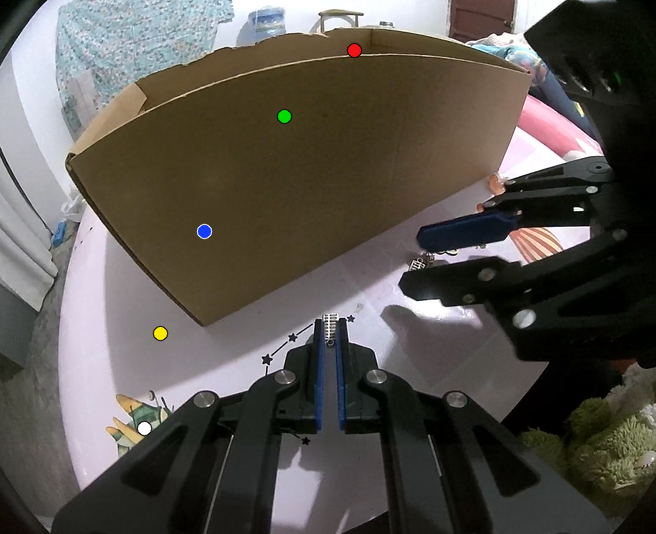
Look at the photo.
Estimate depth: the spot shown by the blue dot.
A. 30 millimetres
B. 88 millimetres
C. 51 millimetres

B

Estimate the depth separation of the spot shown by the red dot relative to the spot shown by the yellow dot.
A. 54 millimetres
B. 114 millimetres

B

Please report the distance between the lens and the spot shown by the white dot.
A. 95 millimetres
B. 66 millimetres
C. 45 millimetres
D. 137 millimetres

A

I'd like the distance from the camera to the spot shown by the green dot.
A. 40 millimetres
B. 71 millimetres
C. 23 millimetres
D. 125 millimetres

B

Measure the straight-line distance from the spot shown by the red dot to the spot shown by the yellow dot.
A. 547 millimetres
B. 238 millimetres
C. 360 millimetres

C

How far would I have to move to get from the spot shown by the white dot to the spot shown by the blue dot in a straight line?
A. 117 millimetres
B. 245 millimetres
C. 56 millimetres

A

